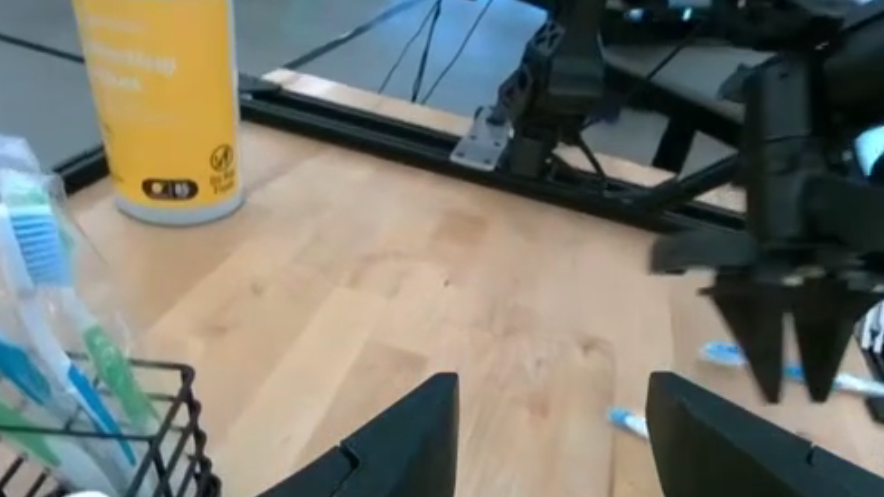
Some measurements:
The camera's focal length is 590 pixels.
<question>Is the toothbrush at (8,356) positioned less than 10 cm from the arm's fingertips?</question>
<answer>Nope</answer>
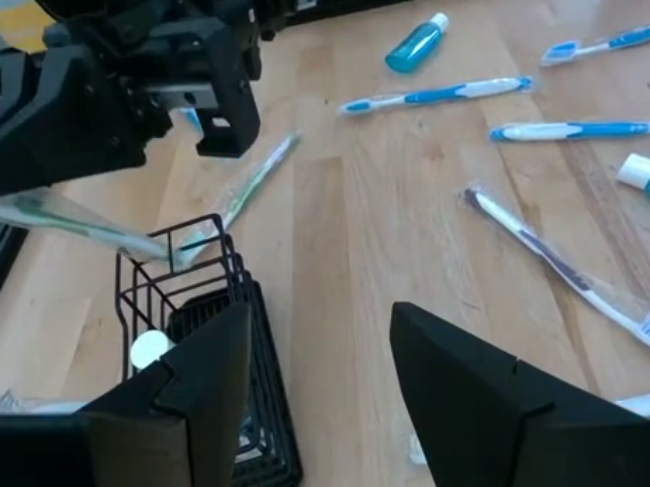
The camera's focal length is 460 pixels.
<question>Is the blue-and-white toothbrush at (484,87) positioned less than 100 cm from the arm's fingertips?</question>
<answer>Yep</answer>
